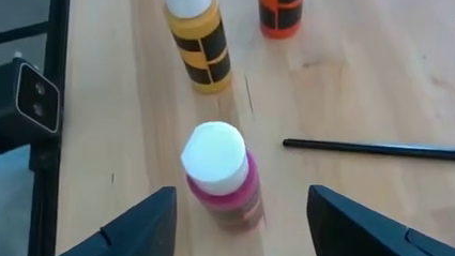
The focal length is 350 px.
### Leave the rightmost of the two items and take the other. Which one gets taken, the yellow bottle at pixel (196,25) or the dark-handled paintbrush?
The yellow bottle.

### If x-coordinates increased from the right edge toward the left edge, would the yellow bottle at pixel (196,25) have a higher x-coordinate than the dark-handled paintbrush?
Yes.

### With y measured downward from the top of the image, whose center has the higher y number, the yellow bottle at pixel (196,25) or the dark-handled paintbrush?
The dark-handled paintbrush.

